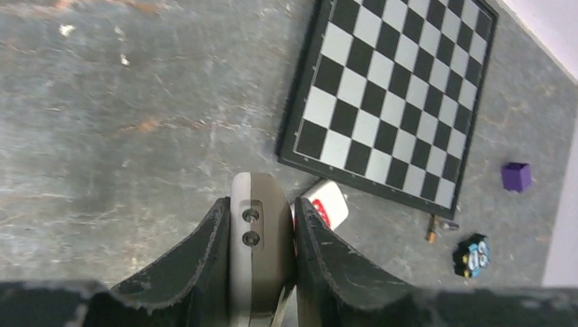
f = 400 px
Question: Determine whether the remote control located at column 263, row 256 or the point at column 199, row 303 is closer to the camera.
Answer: the point at column 199, row 303

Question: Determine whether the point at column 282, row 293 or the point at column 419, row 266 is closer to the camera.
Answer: the point at column 282, row 293

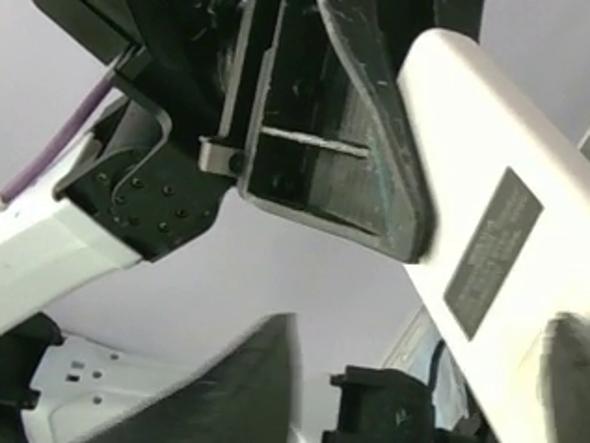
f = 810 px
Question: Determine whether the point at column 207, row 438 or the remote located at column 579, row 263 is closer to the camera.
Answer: the point at column 207, row 438

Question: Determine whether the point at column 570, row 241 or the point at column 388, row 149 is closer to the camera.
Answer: the point at column 570, row 241

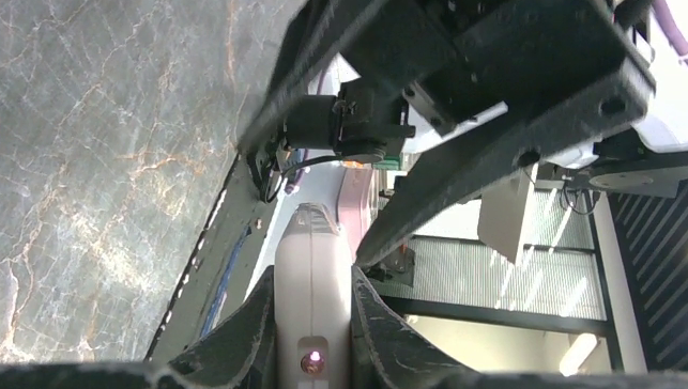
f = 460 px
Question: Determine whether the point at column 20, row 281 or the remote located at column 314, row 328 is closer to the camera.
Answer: the remote located at column 314, row 328

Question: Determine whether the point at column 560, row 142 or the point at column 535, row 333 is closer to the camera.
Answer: the point at column 560, row 142

